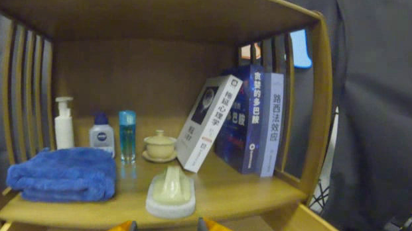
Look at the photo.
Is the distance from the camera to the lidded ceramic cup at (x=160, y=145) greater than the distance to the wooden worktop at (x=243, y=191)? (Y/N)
Y
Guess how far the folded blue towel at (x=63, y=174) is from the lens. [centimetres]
About 26.6 centimetres from the camera.
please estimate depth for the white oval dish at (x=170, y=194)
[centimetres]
It's 28.1 centimetres away.
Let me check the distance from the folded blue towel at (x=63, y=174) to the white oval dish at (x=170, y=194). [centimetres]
Close to 17.0 centimetres.
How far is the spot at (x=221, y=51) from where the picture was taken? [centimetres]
Around 66.2 centimetres.
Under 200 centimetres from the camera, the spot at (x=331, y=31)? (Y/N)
Y
